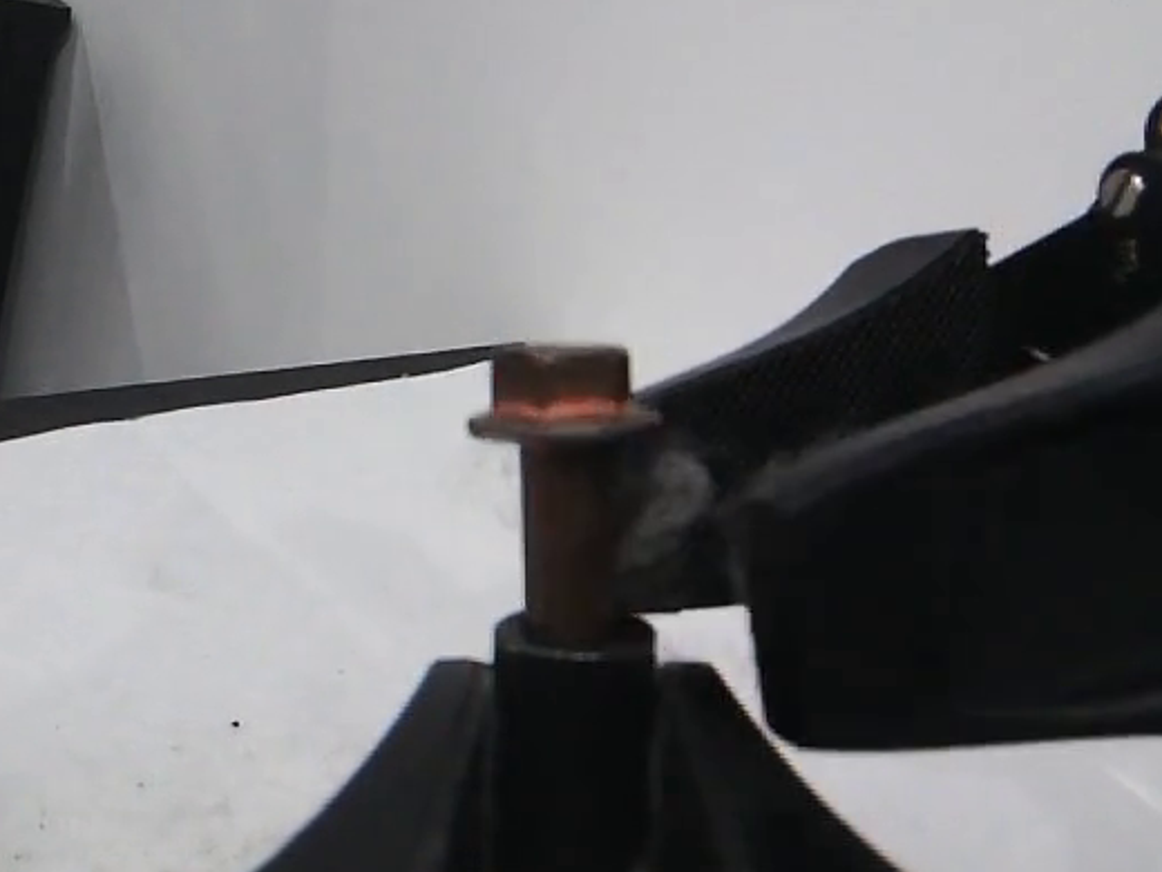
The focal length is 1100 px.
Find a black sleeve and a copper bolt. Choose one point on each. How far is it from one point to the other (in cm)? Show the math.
Black sleeve: at (570, 781), depth ≈ 10.5 cm
Copper bolt: at (562, 479), depth ≈ 10.8 cm
Offset across the image ≈ 2.9 cm
Depth offset = 10.8 - 10.5 = 0.3 cm
Distance = √(offset across the image² + depth offset²) = √(2.9² + 0.3²) = 2.9 cm
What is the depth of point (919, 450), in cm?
9.0
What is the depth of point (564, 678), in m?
0.105
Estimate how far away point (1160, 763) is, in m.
0.718
